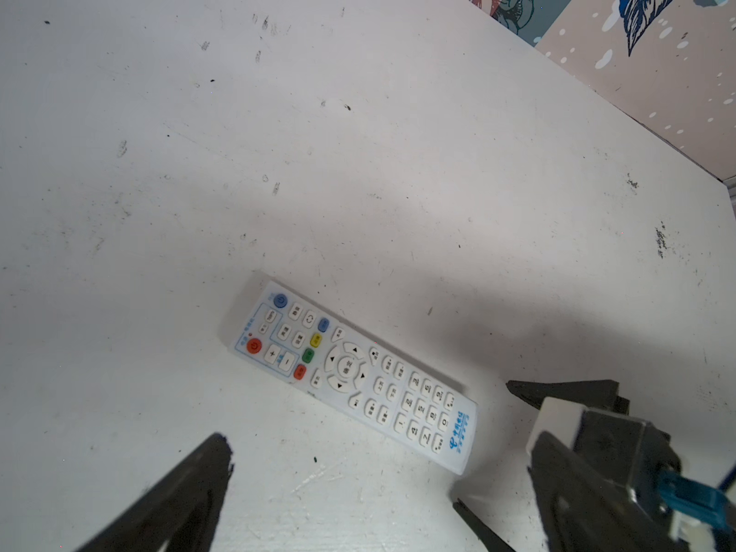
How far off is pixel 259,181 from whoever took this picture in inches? 9.5 inches
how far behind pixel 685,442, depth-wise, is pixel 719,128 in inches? 7.4 inches
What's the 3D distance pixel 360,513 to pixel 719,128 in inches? 33.2 inches
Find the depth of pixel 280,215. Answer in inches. 9.4 inches
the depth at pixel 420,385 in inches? 9.3 inches
